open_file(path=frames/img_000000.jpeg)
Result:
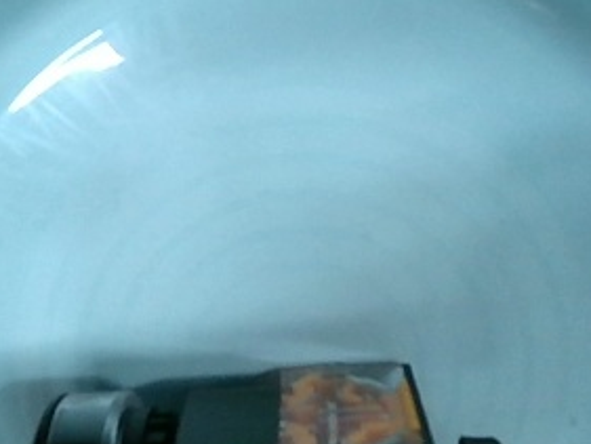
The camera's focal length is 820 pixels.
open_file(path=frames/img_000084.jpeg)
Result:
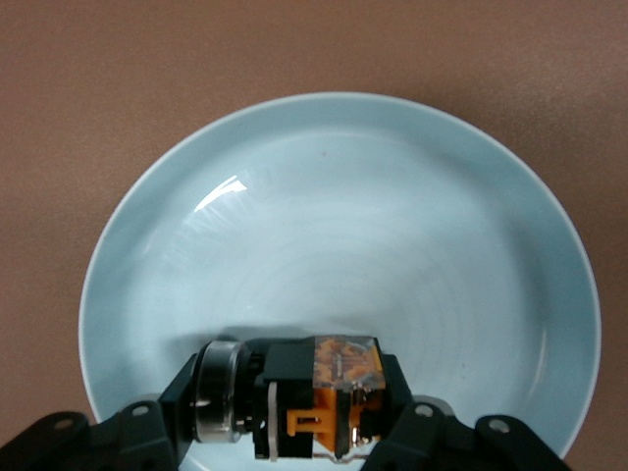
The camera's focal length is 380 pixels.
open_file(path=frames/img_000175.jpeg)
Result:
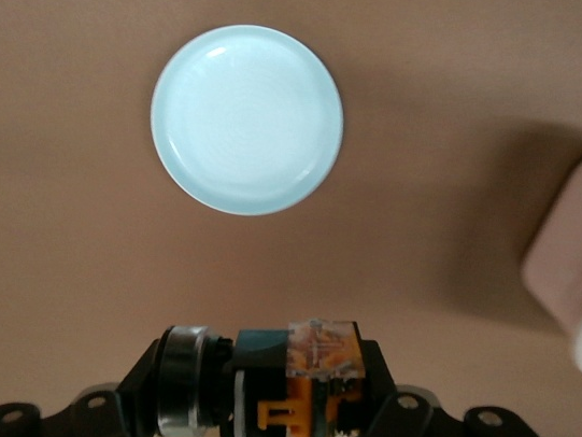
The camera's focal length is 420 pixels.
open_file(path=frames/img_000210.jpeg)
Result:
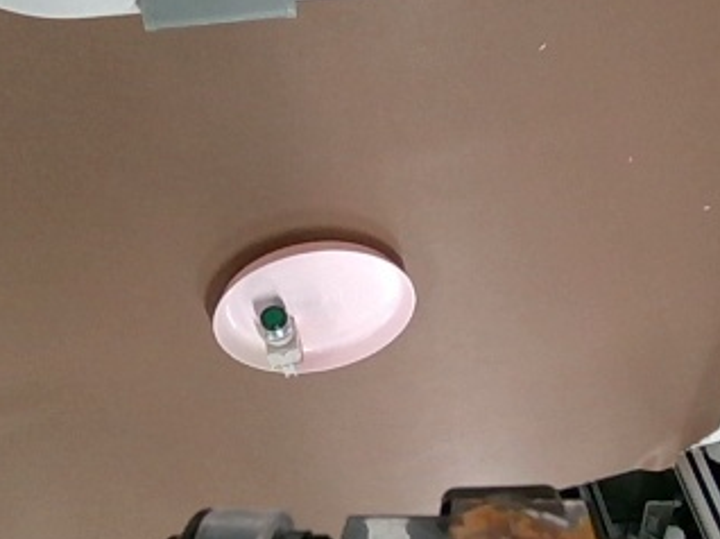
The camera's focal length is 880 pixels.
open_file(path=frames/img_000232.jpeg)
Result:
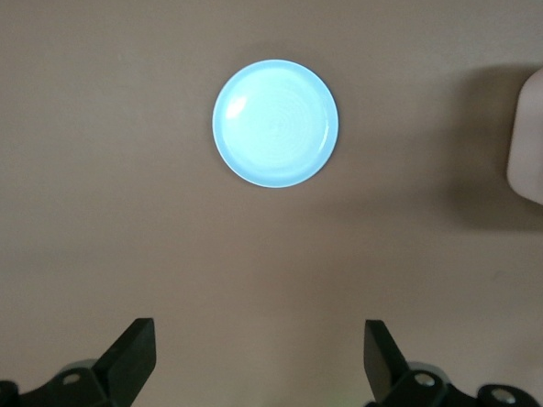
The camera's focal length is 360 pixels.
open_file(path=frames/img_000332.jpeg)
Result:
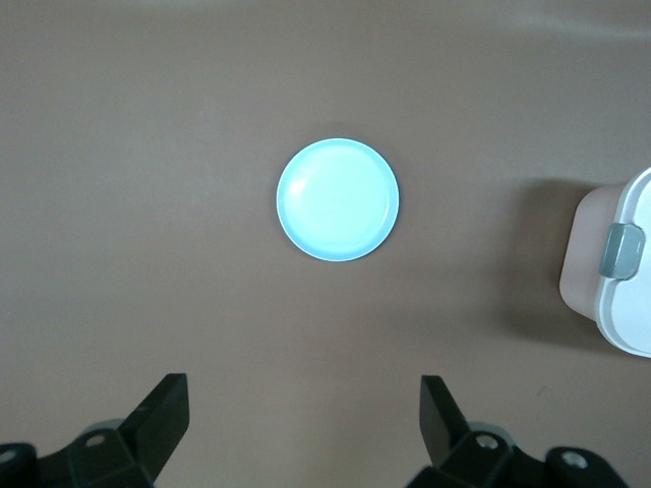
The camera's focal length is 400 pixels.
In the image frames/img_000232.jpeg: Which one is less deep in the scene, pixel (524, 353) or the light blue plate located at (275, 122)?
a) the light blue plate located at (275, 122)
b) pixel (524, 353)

a

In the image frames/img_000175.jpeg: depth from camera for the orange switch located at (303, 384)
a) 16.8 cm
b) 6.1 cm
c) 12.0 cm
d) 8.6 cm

c

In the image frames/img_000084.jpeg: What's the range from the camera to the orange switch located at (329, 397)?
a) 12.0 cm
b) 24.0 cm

a

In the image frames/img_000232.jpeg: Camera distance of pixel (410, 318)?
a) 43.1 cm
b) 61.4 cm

b

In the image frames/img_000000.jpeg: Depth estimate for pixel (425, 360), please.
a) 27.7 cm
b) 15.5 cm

b

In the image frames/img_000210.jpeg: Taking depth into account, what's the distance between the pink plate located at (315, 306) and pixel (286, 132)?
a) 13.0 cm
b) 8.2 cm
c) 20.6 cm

c

